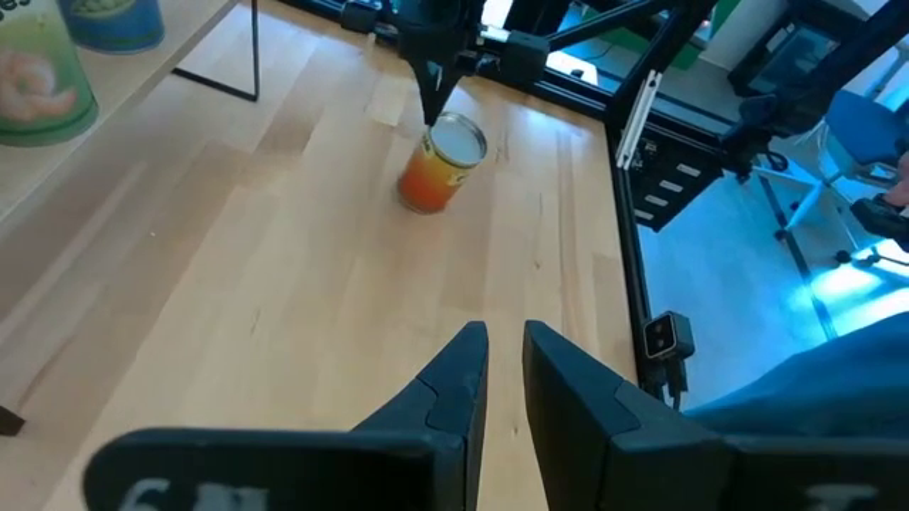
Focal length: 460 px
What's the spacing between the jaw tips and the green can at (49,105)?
About 31.1 centimetres.
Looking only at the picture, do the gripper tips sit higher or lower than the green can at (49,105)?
Lower.
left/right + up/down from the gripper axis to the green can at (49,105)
24.8 centimetres left, 5.0 centimetres up.
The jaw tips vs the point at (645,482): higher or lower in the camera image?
Higher.
